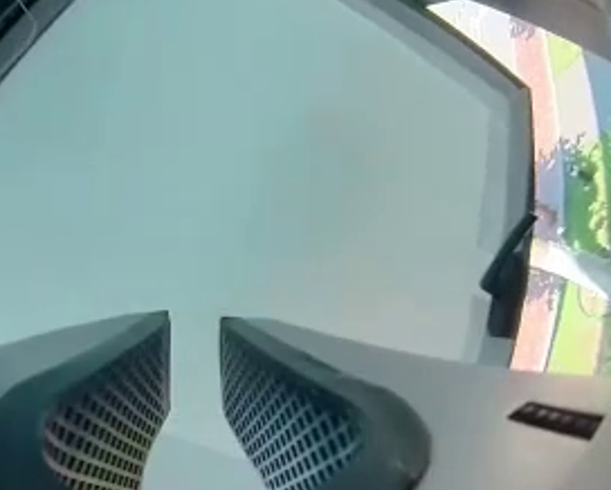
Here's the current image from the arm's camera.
The camera sees the spot at pixel 252,198 at a depth of 39.2 centimeters.
The z-distance from the camera to the spot at pixel 165,79 is 35.6 centimeters.
Taking the spot at pixel 169,95 as the reference, the spot at pixel 304,70 is farther away by 8.2 centimeters.
